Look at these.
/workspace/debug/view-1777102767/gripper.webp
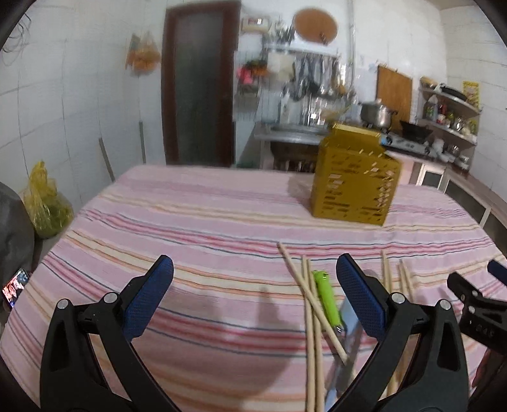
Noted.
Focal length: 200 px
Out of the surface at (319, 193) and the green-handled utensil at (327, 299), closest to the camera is the green-handled utensil at (327, 299).
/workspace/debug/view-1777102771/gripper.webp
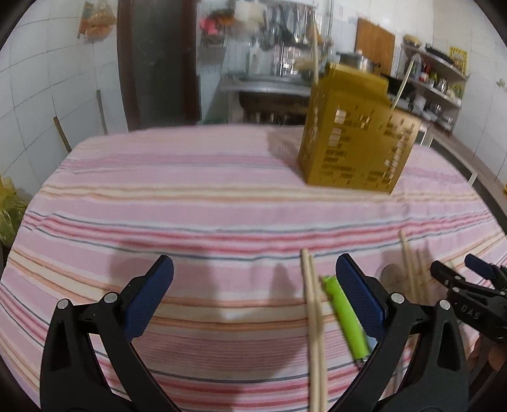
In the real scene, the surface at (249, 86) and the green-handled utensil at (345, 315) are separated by thirty-six inches, point to point.
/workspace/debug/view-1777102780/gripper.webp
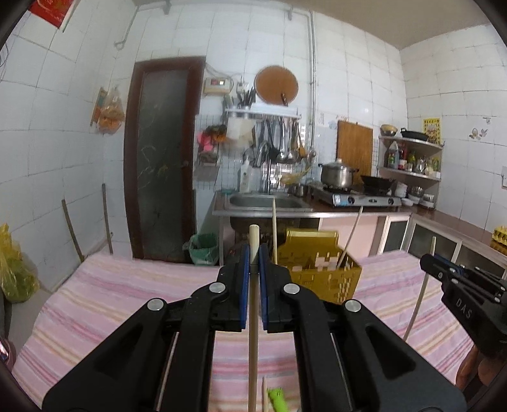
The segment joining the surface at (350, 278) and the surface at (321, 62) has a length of seventy-four inches.
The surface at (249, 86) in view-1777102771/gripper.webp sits thirty-one inches from the camera.
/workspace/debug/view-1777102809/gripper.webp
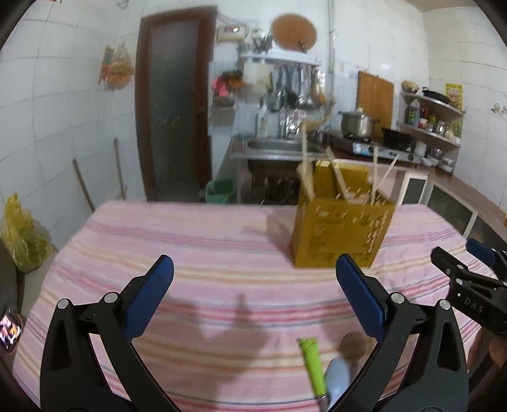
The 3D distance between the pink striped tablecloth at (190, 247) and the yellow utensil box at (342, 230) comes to ten inches.
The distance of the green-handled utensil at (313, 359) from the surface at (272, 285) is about five inches.
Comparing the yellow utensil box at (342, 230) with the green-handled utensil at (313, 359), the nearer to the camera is the green-handled utensil.
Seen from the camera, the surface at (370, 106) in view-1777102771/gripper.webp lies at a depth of seven inches.
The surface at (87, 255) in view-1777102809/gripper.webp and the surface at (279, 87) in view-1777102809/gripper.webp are fifty-six inches apart.
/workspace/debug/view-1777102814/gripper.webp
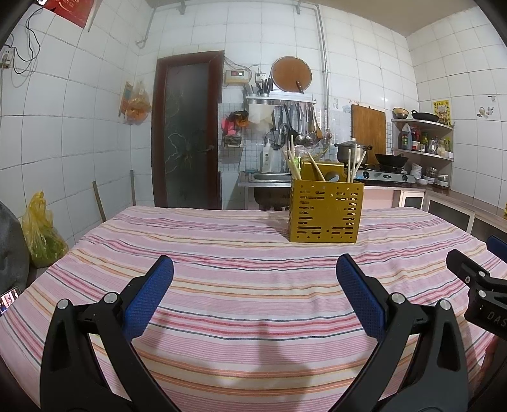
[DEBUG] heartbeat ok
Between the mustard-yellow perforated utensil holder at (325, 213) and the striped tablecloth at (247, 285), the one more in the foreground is the striped tablecloth.
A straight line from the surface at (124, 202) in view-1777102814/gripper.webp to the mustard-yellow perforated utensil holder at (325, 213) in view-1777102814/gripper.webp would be sixty-eight inches long.
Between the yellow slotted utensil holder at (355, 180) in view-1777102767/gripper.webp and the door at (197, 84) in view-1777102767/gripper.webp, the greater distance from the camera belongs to the door.
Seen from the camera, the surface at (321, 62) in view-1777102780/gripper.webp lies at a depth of fifty-five inches.
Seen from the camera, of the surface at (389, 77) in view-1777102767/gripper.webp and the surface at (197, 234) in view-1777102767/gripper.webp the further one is the surface at (389, 77) in view-1777102767/gripper.webp.
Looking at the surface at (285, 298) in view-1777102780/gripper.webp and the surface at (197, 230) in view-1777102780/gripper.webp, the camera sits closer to the surface at (285, 298) in view-1777102780/gripper.webp.
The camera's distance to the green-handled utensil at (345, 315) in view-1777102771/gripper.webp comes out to five inches.
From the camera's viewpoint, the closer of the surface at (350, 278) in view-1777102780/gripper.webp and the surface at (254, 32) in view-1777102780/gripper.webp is the surface at (350, 278) in view-1777102780/gripper.webp.
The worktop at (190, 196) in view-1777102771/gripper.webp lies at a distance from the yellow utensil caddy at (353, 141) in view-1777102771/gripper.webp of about eight inches.
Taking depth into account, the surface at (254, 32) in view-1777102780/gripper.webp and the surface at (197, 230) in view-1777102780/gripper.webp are seventy-two inches apart.
